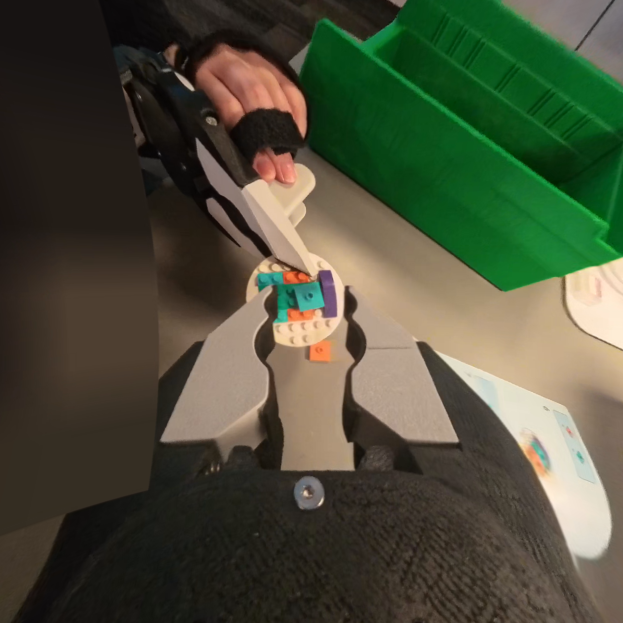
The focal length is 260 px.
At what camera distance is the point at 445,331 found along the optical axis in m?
0.24

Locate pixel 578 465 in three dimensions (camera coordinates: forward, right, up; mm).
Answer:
(206, 210, -121)

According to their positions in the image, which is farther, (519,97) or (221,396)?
(519,97)

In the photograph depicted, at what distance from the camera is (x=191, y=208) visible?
0.746 feet

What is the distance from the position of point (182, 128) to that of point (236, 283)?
105mm

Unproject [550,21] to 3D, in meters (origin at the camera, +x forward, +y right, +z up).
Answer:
(1.639, 1.501, 1.820)

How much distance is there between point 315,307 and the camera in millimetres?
160

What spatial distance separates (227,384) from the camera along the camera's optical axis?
7.8 centimetres

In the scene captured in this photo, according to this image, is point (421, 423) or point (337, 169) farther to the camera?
point (337, 169)

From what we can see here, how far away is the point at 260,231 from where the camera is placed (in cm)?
15.6

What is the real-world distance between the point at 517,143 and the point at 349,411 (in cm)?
41.5

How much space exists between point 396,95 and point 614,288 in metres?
0.34

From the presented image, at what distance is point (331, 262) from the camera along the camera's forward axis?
24.1 centimetres

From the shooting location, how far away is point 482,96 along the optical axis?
30.9 centimetres

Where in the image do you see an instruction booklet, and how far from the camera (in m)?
[539, 455], 0.200 m

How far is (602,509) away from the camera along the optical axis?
0.19m

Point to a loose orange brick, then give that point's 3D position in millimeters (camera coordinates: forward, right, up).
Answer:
(320,352), at (208, 7, -33)

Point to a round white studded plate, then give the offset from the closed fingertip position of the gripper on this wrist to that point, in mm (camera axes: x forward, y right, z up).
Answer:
[296, 332], offset (6, -9, -26)

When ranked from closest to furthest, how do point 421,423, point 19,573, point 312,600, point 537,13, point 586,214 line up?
point 312,600, point 421,423, point 19,573, point 586,214, point 537,13

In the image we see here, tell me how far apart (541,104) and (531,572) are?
1.397 feet

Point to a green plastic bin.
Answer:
[455,135]
